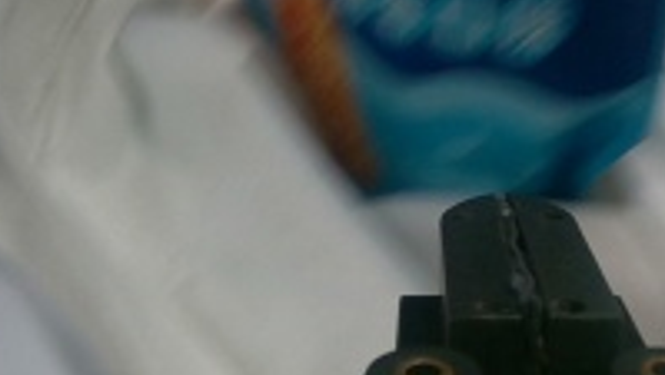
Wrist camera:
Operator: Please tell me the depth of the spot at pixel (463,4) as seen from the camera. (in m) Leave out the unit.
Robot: 0.155
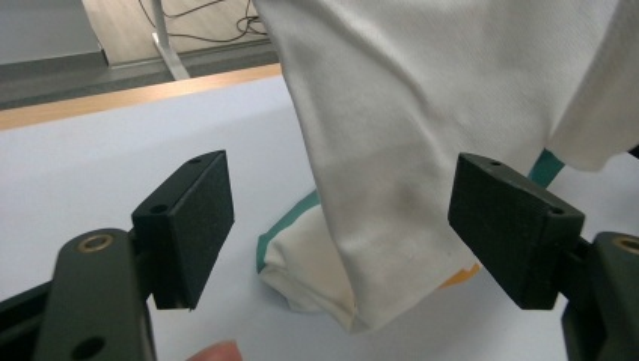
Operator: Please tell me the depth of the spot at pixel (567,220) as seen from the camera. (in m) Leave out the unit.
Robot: 0.072
